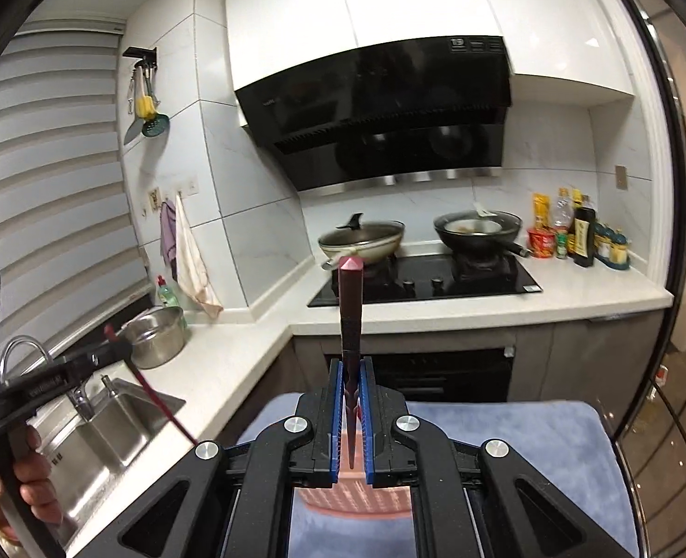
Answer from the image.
Q1. Can you tell me whether the point at (466, 332) or the point at (343, 136) is closer to the camera? Use a full sentence.
A1. Between the point at (466, 332) and the point at (343, 136), the lens is nearest to the point at (466, 332).

Q2. How much more remote from the camera is the point at (589, 202) than the point at (210, 409)? I need it in centimeters. Use a full sentence.
A2. The difference in camera distance, the point at (589, 202) minus the point at (210, 409), is 20.2 cm.

Q3. From this vantage point, how far off is the point at (244, 385)? I need it in centimeters. Use a full sentence.
A3. Seen from the camera, the point at (244, 385) lies at a depth of 63.1 cm.

Q4. Would you say the point at (471, 426) lies more than 30 cm from where the camera is? Yes or no?
A4. Yes

Q5. What's the distance from my viewpoint to the point at (245, 113)? I need it in centimeters. Use a full sentence.
A5. The distance between the lens and the point at (245, 113) is 87.0 cm.

Q6. Length of the straight line joining the point at (589, 202) and the point at (343, 136)? I need it in centimeters. Use a full sentence.
A6. Going straight from the point at (589, 202) to the point at (343, 136) covers 96.6 cm.

